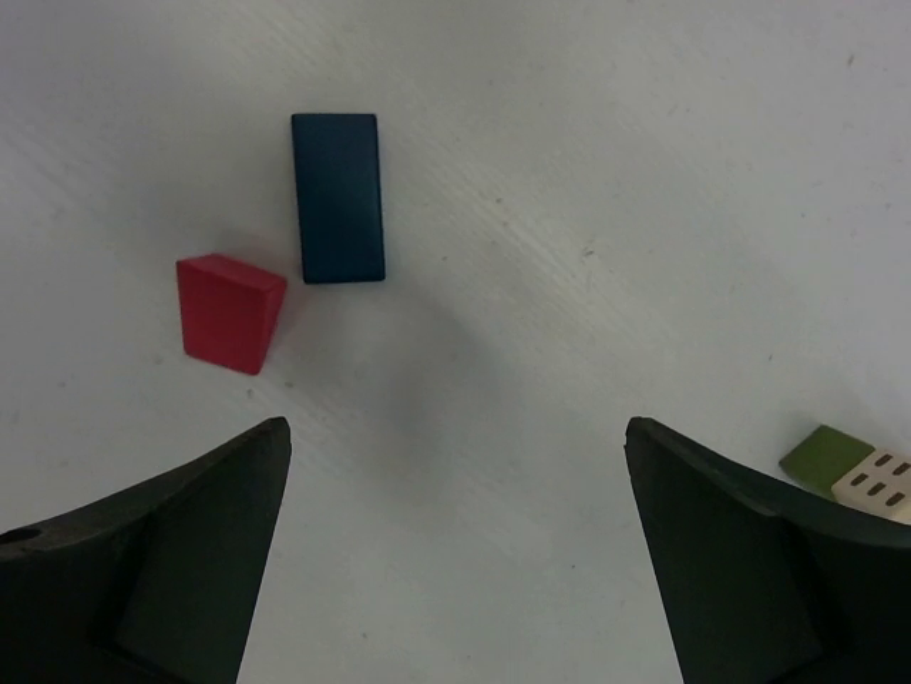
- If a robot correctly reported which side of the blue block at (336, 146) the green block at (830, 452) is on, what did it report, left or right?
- Right.
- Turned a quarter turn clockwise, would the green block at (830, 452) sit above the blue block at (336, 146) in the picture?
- No.
